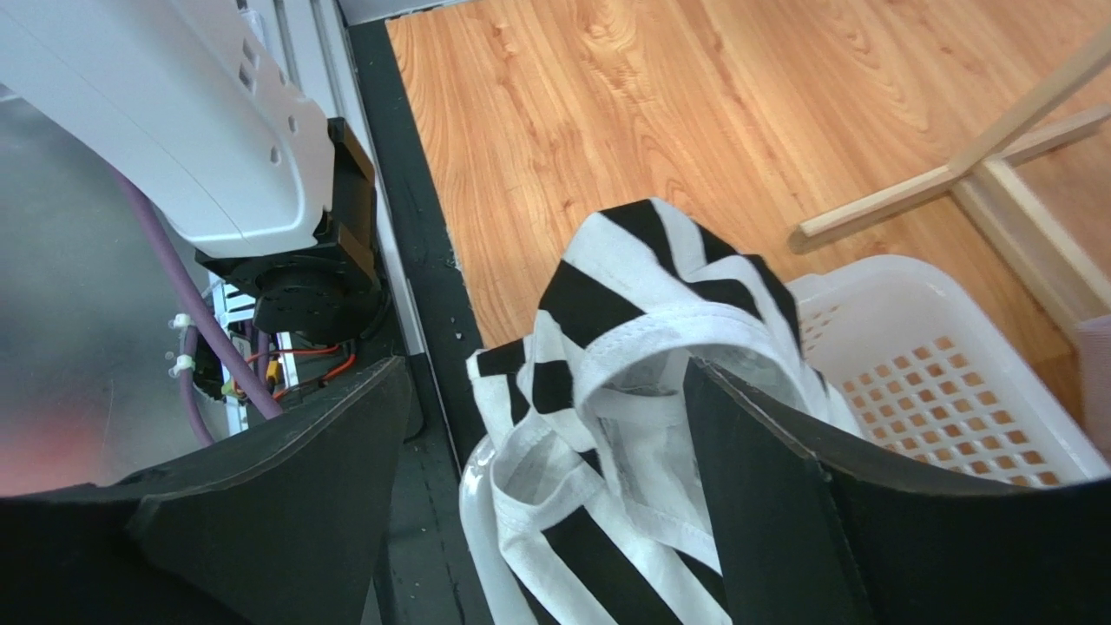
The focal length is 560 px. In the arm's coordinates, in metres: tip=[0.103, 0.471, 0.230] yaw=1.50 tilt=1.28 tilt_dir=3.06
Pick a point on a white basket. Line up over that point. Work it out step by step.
White basket: at (940, 391)
Spot straight below the gripper: (545, 419)
Offset right in the picture ~ 0.207 m
Offset up in the picture ~ 0.032 m
Picture right, in the arm's axes = (cos(yaw), sin(yaw)) = (cos(1.50), sin(1.50)) = (0.071, 0.997)
Picture up, in the arm's axes = (-sin(yaw), cos(yaw)) = (-0.997, 0.071)
Move = offset right * picture right + offset up * picture up = 0.207 * (0.071, 0.997) + 0.032 * (-0.997, 0.071) = (-0.017, 0.209) m
Goal = tip + move = (0.103, 0.471) + (-0.017, 0.209) = (0.086, 0.680) m
Distance to move = sqrt((-0.017)**2 + 0.209**2) = 0.210 m
Lined up before the move (within 0.02 m)? 0.210 >= 0.02, so no
